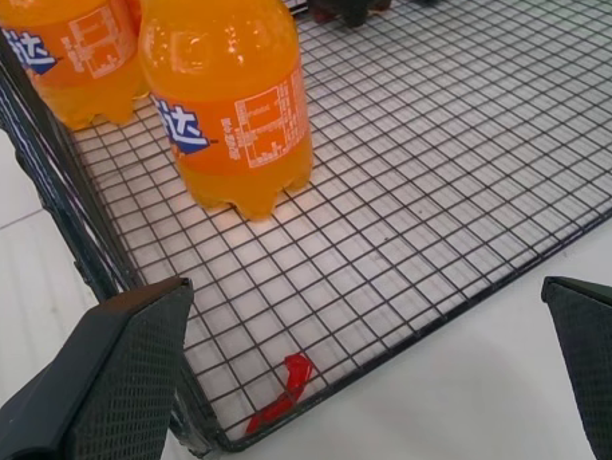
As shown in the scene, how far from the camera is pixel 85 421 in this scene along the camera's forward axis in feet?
0.201

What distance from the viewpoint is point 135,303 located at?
0.083 metres

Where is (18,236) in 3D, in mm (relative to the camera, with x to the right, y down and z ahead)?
(-137, 3, 254)

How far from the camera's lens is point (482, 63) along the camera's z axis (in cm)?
30.5

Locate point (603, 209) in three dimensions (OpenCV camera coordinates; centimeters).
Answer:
(12.6, -0.8, 22.0)

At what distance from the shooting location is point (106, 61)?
0.899 feet

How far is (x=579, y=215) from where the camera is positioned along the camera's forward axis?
21.8 centimetres

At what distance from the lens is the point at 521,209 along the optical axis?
22.6 cm

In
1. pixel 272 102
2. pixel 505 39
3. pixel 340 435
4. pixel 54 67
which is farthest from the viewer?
pixel 505 39

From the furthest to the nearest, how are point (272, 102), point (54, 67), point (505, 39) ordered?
point (505, 39)
point (54, 67)
point (272, 102)

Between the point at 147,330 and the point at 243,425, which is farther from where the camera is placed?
the point at 243,425

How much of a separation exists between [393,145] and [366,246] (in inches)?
2.63

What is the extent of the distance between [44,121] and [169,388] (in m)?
0.055

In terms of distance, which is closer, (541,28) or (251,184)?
(251,184)

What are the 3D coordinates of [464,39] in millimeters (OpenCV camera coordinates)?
(98, -118, 326)

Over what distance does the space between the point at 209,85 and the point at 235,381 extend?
0.350 feet

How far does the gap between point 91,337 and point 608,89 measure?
0.953 ft

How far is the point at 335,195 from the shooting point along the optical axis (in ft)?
0.814

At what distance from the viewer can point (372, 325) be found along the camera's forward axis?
0.646 feet

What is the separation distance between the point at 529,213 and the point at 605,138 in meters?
0.066

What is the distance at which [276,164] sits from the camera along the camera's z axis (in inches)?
8.64

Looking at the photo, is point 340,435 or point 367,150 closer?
point 340,435

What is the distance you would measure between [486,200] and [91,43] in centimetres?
20.4
